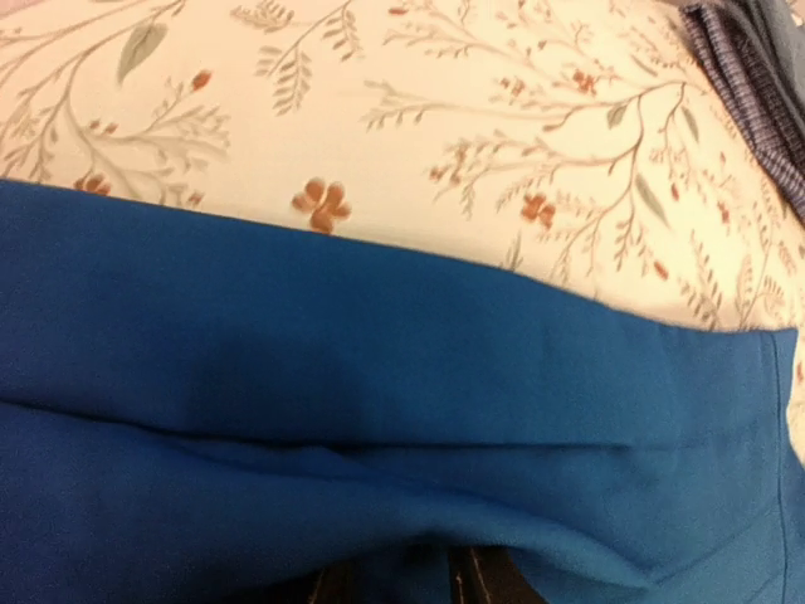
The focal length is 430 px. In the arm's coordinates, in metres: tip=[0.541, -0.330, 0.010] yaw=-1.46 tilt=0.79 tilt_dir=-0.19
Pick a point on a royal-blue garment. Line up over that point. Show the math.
Royal-blue garment: at (244, 403)
Going straight down, the gripper lands at: (399, 513)
Gap right in the image: about -0.037 m
Gap up in the image: about 0.026 m
Image right, in the arm's axes = (cos(yaw), sin(yaw)) = (cos(-1.46), sin(-1.46)) = (0.111, -0.994)
Image up, in the arm's axes = (-sin(yaw), cos(yaw)) = (0.994, 0.111)
Move = gap right * image right + gap up * image up = -0.037 * (0.111, -0.994) + 0.026 * (0.994, 0.111) = (0.022, 0.040) m
New position = tip + move = (0.541, -0.330) + (0.022, 0.040) = (0.563, -0.290) m
Distance to move = sqrt(0.022^2 + 0.040^2) = 0.046 m
Lined up already (within 0.02 m)? 0.046 >= 0.02, so no
